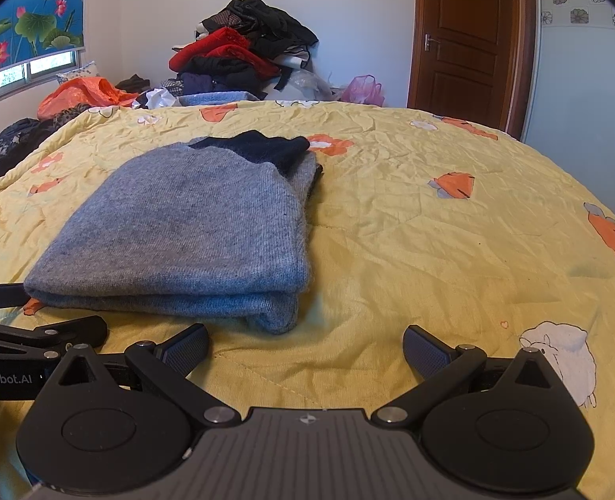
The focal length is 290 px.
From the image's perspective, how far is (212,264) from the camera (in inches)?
5.92

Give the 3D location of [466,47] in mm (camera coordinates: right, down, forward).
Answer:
(1280, -1646, 1711)

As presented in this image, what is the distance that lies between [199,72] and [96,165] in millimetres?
1456

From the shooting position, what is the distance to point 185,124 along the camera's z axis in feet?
1.731

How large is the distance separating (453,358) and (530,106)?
1.499m

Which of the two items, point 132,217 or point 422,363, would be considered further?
point 132,217

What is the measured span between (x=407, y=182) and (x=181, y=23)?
276.9 centimetres

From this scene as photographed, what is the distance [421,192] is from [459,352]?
0.226 m

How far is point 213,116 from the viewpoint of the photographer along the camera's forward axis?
55.2 centimetres

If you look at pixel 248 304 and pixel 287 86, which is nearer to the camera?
pixel 248 304

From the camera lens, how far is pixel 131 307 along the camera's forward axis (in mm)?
145

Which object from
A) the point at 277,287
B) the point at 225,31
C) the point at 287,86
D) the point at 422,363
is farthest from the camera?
the point at 287,86

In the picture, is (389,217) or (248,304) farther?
(389,217)

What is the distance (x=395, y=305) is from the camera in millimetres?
164

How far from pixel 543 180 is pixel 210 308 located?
51.1cm

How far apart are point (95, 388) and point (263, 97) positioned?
1909 millimetres

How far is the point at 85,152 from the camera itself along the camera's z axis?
440 millimetres

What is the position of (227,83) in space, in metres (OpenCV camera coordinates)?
(-0.459, -0.966, 1.472)

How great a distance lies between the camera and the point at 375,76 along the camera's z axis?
6.671ft

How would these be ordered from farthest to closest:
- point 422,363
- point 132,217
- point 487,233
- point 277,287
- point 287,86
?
point 287,86
point 487,233
point 132,217
point 277,287
point 422,363

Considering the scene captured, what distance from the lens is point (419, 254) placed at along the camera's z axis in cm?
20.2

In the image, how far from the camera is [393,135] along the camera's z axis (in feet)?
1.517

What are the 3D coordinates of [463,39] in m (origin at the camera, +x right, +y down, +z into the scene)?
(1.247, -1.703, 1.673)
